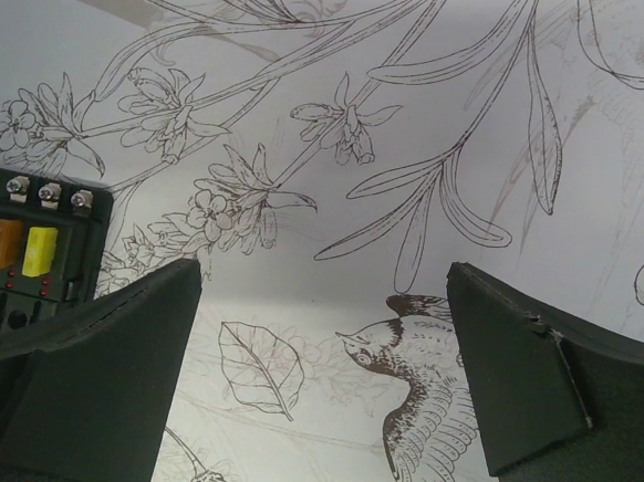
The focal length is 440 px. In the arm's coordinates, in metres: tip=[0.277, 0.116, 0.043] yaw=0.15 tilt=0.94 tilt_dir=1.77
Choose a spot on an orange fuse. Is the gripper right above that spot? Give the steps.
Orange fuse: pixel (6, 243)
Going straight down, the gripper lands at: (323, 266)
Error right in the image ≈ -0.124 m
Error up in the image ≈ 0.010 m
Image right, in the arm's axes = (cos(yaw), sin(yaw)) = (cos(0.15), sin(0.15)) = (0.989, 0.149)
Image up, in the arm's axes = (-sin(yaw), cos(yaw)) = (-0.149, 0.989)
Move = error right × image right + error up × image up = -0.124 × (0.989, 0.149) + 0.010 × (-0.149, 0.989) = (-0.124, -0.009) m
New position = tip + move = (0.277, 0.116) + (-0.124, -0.009) = (0.153, 0.107) m
Distance to move = √((-0.124)² + (-0.009)²) = 0.124 m
Lined up (within 0.02 m)? 0.124 ≥ 0.02, so no
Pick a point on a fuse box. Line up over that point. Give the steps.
Fuse box: pixel (40, 228)
Going straight down, the gripper lands at: (323, 266)
Error right in the image ≈ -0.111 m
Error up in the image ≈ 0.017 m
Image right, in the arm's axes = (cos(yaw), sin(yaw)) = (cos(0.15), sin(0.15)) = (0.989, 0.149)
Image up, in the arm's axes = (-sin(yaw), cos(yaw)) = (-0.149, 0.989)
Move = error right × image right + error up × image up = -0.111 × (0.989, 0.149) + 0.017 × (-0.149, 0.989) = (-0.112, 0.000) m
New position = tip + move = (0.277, 0.116) + (-0.112, 0.000) = (0.165, 0.116) m
Distance to move = √((-0.112)² + 0.000²) = 0.112 m
Already lined up (within 0.02 m)? 0.112 ≥ 0.02, so no
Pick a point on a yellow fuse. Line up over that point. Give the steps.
Yellow fuse: pixel (40, 254)
Going straight down, the gripper lands at: (323, 266)
Error right in the image ≈ -0.110 m
Error up in the image ≈ 0.006 m
Image right, in the arm's axes = (cos(yaw), sin(yaw)) = (cos(0.15), sin(0.15)) = (0.989, 0.149)
Image up, in the arm's axes = (-sin(yaw), cos(yaw)) = (-0.149, 0.989)
Move = error right × image right + error up × image up = -0.110 × (0.989, 0.149) + 0.006 × (-0.149, 0.989) = (-0.110, -0.010) m
New position = tip + move = (0.277, 0.116) + (-0.110, -0.010) = (0.167, 0.106) m
Distance to move = √((-0.110)² + (-0.010)²) = 0.110 m
Already lined up (within 0.02 m)? 0.110 ≥ 0.02, so no
